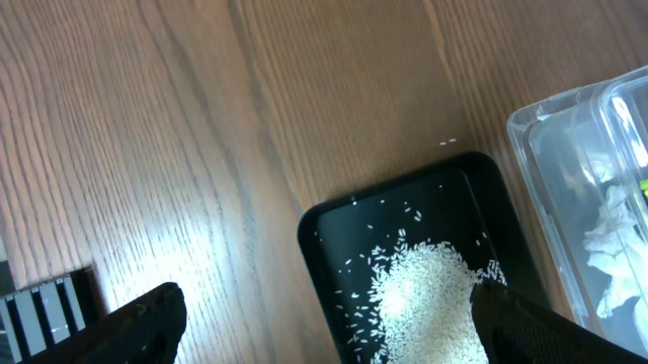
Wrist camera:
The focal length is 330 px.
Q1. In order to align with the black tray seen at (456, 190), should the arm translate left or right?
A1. It's right for the black tray seen at (456, 190).

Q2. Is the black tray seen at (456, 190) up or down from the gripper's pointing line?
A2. You'd move down.

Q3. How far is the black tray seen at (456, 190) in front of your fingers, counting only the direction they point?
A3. 21.6 cm in the pointing direction.

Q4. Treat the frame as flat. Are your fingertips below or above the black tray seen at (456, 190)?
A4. In the frame, the fingertips are below the black tray seen at (456, 190).

